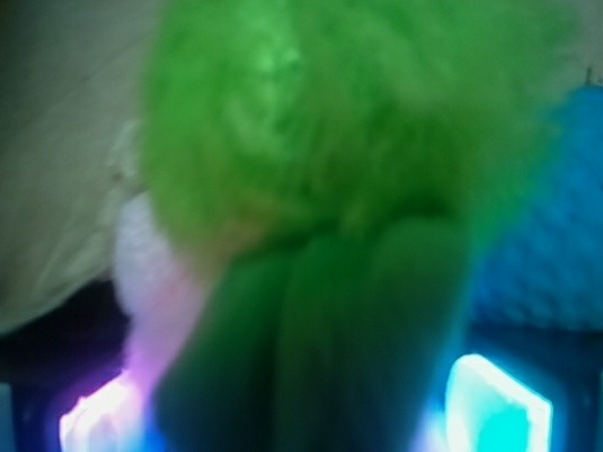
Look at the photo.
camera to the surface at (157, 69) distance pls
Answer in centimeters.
The depth is 7.7 centimetres.
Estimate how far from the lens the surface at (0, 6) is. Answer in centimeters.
It's about 8.0 centimetres away.
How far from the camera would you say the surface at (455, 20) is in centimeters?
Somewhere near 7.9 centimetres.
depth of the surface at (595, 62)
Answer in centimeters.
The depth is 7.8 centimetres.
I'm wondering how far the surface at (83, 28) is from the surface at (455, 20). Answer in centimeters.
8.3 centimetres
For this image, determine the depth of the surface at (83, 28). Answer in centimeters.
That's 7.9 centimetres.
